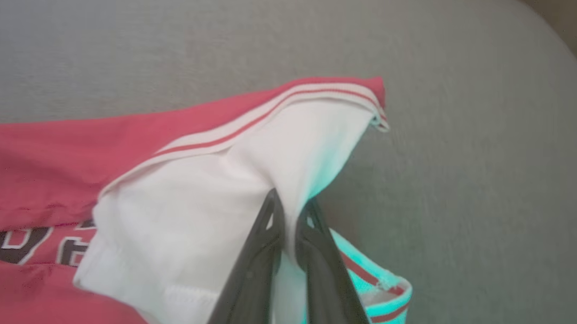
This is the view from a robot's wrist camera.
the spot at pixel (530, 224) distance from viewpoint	18.7 cm
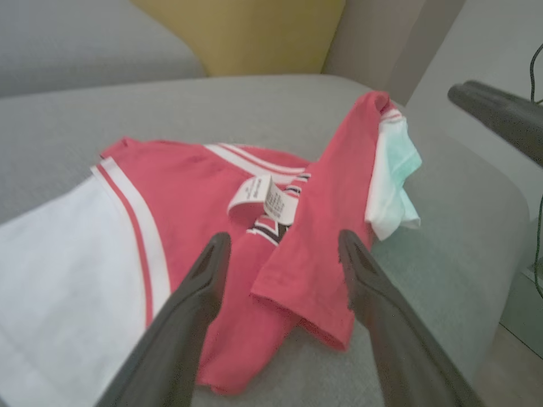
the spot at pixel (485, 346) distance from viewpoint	23.3 cm
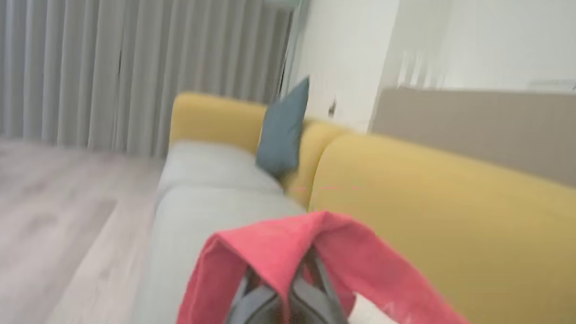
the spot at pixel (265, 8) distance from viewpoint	353.0 cm
